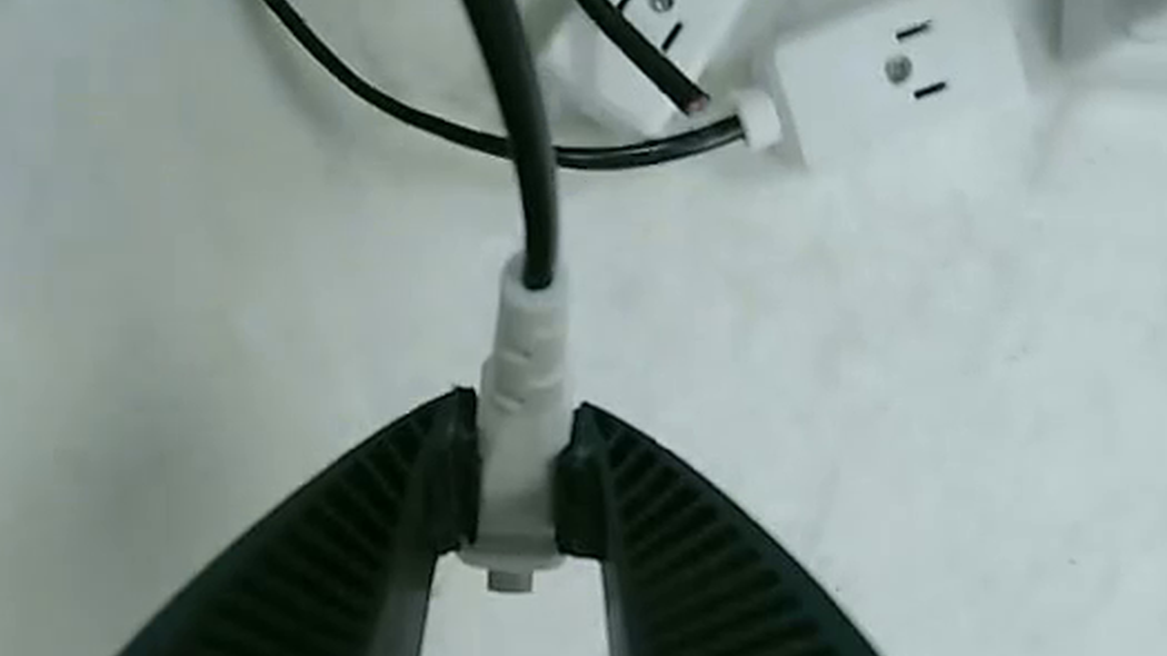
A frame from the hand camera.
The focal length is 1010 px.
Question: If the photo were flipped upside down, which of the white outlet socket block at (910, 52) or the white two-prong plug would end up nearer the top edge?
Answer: The white two-prong plug.

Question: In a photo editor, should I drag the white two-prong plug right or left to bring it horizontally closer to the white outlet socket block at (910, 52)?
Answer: Right.

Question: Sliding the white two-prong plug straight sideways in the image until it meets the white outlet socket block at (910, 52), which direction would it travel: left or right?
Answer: Right.

